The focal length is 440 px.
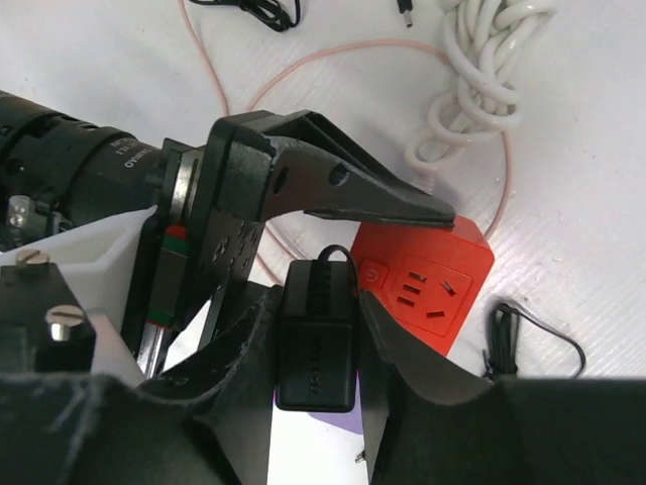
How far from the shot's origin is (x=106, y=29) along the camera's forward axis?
301mm

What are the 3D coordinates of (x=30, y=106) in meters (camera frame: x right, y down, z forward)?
(-0.104, -0.048, 0.154)

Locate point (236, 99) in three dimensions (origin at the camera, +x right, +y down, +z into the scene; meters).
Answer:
(-0.058, -0.095, 0.290)

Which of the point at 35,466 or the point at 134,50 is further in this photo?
the point at 134,50

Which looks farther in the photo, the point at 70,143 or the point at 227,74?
the point at 227,74

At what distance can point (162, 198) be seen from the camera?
0.12 m

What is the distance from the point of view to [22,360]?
0.244 ft

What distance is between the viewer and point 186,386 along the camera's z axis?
0.229 ft

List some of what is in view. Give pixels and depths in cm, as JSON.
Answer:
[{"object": "red socket", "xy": [424, 278], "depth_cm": 18.9}, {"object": "black plug", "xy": [318, 345], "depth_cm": 12.5}]

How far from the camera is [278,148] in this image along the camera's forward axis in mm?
110

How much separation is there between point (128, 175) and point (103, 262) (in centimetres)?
4.3

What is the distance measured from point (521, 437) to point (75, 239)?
10.8 centimetres

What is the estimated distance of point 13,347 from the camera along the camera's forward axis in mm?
75

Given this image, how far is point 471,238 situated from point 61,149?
0.530 ft

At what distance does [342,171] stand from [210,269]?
0.05m

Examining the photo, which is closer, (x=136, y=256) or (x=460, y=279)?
(x=136, y=256)

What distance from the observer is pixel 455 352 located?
0.942ft

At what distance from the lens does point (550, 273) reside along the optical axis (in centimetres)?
26.6
